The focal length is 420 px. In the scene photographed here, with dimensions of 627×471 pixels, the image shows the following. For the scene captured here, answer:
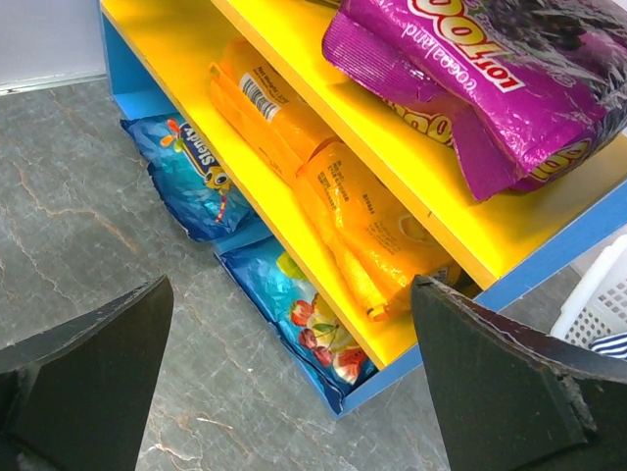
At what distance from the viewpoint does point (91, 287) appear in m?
0.420

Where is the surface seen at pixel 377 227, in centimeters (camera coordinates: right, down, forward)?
(4.7, -0.6, 31.3)

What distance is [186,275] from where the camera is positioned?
18.00 inches

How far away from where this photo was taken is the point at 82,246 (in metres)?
0.443

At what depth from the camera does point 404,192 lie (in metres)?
0.227

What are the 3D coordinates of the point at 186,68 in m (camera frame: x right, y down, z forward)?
(-0.131, -0.172, 0.430)

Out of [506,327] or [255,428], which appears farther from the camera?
[255,428]

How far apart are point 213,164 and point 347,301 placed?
260 millimetres

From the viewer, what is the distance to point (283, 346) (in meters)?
0.442

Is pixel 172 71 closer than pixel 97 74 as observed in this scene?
Yes

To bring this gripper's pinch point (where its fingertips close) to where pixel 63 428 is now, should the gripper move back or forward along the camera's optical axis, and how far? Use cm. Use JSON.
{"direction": "back", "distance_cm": 7.2}

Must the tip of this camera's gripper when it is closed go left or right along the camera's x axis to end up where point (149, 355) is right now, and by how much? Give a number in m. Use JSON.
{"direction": "left", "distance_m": 0.040}

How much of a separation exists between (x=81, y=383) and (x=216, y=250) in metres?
0.377

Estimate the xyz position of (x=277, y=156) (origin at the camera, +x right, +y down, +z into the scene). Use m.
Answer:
(-0.030, -0.066, 0.355)

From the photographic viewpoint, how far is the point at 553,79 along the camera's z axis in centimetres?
19.1

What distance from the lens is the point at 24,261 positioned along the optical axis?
416mm

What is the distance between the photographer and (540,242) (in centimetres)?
22.2

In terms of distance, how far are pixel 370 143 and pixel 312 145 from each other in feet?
0.335

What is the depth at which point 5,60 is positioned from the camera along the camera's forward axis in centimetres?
57.2

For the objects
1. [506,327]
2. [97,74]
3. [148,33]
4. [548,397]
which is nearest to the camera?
[548,397]

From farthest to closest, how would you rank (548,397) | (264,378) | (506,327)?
1. (264,378)
2. (506,327)
3. (548,397)

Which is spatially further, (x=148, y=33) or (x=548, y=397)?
(x=148, y=33)

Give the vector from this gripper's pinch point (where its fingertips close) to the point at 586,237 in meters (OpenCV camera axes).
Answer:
(0.113, -0.016, 0.017)

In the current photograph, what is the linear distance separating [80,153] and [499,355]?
54.6 centimetres

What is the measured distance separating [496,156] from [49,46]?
25.62 inches

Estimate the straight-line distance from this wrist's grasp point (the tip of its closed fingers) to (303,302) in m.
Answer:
0.282

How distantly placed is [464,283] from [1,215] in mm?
466
